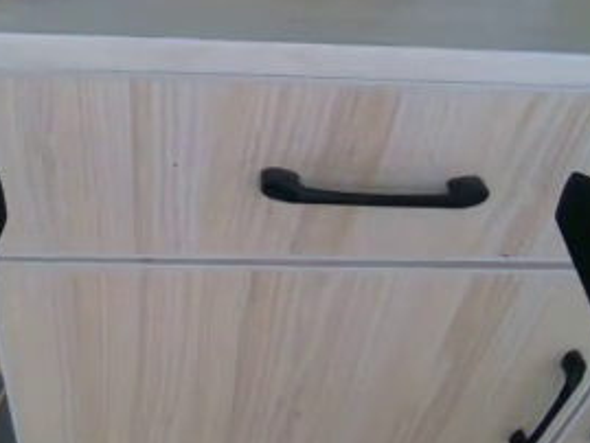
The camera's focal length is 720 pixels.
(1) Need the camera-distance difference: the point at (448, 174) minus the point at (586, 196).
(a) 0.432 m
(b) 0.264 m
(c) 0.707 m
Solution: (b)
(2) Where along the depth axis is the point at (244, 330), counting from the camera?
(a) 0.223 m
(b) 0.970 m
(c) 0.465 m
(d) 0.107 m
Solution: (c)
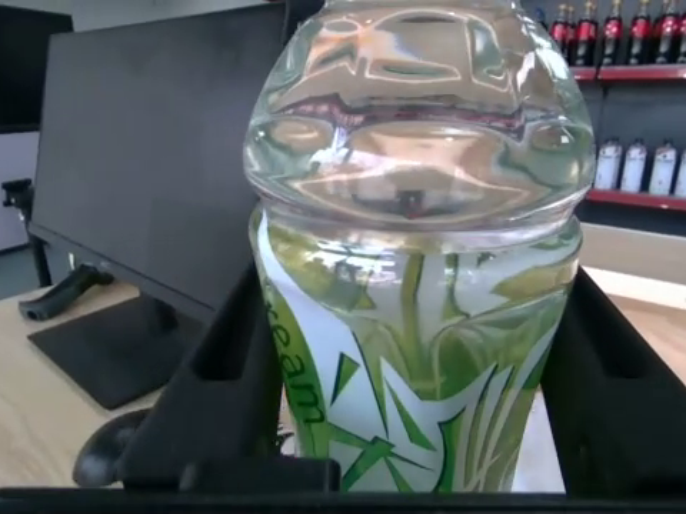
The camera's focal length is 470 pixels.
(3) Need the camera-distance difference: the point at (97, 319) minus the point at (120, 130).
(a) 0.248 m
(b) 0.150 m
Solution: (b)
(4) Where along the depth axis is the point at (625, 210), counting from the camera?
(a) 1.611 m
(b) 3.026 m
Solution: (a)
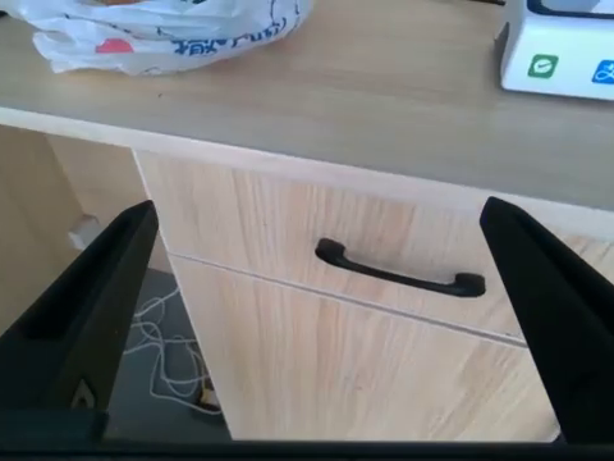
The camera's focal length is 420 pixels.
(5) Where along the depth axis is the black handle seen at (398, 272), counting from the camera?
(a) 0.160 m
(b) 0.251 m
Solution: (b)
